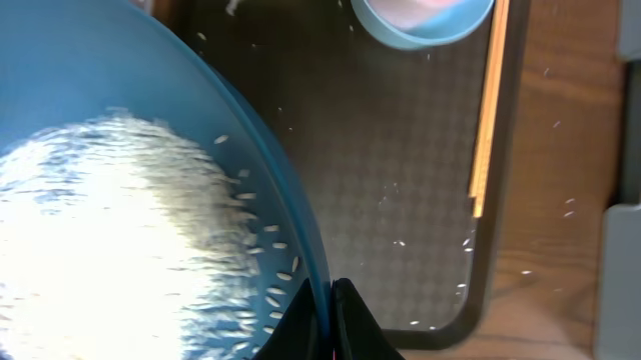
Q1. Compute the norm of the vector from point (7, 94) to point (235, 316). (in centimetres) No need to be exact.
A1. 13 centimetres.

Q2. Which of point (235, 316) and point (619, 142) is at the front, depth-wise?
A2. Point (235, 316).

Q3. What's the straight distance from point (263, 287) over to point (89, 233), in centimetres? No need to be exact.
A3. 8 centimetres.

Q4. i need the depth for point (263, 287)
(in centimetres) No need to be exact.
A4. 13 centimetres.

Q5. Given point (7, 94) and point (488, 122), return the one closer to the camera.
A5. Point (7, 94).

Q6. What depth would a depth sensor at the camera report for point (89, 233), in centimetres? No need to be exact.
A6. 14 centimetres.

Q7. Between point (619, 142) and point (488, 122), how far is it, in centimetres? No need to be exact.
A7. 16 centimetres.

